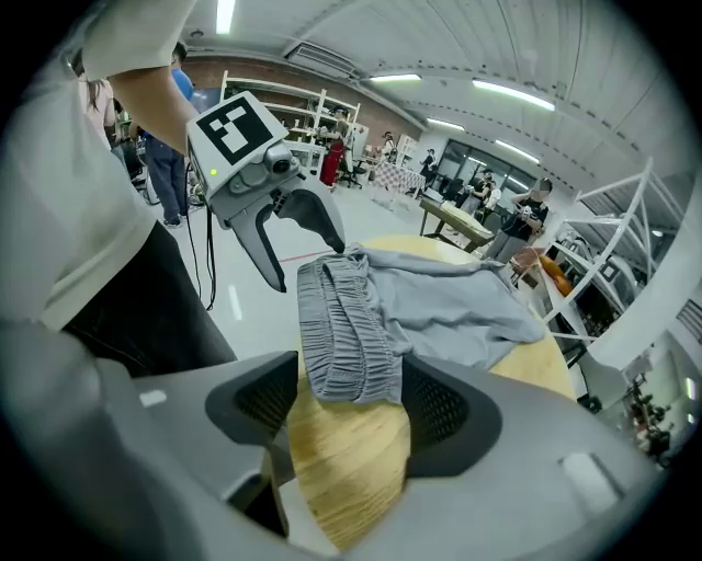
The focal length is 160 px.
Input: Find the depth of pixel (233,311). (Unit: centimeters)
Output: 83.1
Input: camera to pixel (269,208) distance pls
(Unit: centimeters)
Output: 15.6
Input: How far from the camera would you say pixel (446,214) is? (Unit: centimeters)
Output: 117.7
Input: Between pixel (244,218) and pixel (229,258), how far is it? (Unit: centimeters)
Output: 127.5
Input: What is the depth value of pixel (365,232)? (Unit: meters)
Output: 2.000
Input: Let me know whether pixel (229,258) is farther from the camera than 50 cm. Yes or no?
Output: yes
